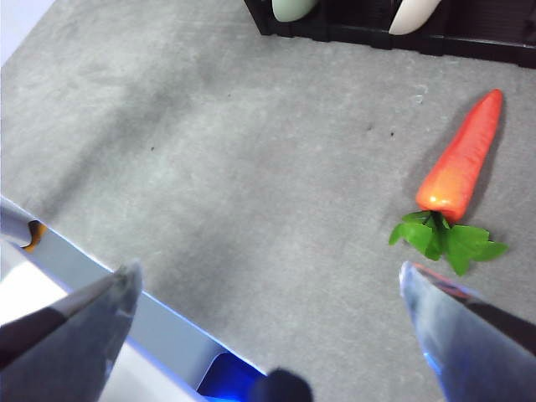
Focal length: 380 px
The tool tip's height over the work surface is 212 mm.
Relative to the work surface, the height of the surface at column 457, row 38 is 20 mm.
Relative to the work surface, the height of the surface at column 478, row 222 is 0 mm.
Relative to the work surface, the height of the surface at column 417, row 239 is 42 mm.
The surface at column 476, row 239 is 39 mm above the work surface.
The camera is 336 mm above the work surface.
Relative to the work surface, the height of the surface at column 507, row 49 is 16 mm.
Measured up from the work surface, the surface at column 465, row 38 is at 20 mm.
